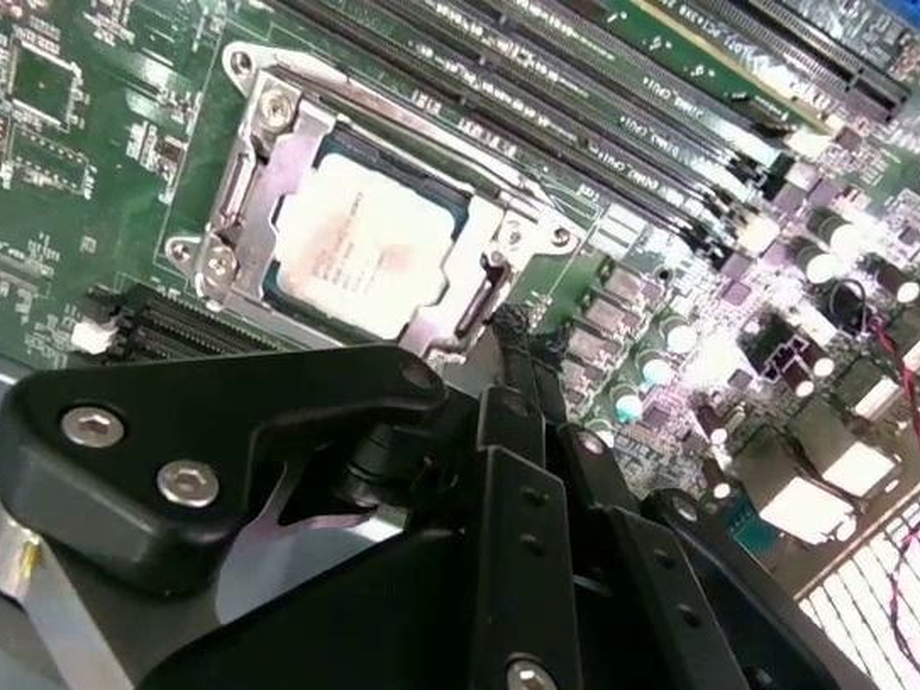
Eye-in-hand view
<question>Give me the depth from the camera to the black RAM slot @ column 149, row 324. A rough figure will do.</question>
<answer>202 mm</answer>
